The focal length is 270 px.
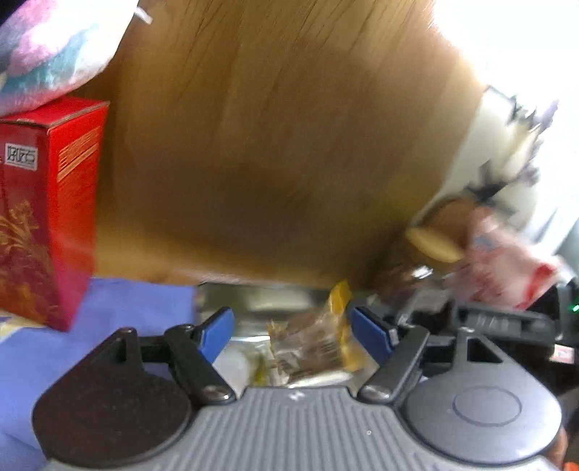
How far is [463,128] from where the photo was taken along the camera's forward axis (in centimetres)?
29.0

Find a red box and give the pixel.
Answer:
(43, 217)

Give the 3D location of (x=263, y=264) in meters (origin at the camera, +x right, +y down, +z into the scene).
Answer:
(-0.045, 0.021, 0.362)

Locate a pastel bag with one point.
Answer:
[50,46]

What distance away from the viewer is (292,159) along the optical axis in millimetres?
276

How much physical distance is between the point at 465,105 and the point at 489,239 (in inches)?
8.98

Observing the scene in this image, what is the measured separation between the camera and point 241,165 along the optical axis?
10.50 inches

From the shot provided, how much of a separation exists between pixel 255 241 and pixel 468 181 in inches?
13.76

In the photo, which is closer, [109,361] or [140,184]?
[109,361]

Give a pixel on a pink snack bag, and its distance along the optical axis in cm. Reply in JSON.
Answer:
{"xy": [507, 261], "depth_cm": 35.8}

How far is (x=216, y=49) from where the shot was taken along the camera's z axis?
185 mm

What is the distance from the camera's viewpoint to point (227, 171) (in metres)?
0.268

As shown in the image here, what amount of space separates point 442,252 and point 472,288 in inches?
5.62

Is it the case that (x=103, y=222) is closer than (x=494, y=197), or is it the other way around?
(x=103, y=222)

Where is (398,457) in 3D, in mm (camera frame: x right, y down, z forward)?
(19, 39, 37)

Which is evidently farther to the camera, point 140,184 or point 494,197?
point 494,197

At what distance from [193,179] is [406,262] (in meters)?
0.283

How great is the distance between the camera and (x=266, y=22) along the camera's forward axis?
0.177 meters

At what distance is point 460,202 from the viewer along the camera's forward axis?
0.380 m

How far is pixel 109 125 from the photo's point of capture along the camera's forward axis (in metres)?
0.196

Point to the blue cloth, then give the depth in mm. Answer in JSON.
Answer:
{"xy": [138, 301], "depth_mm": 249}
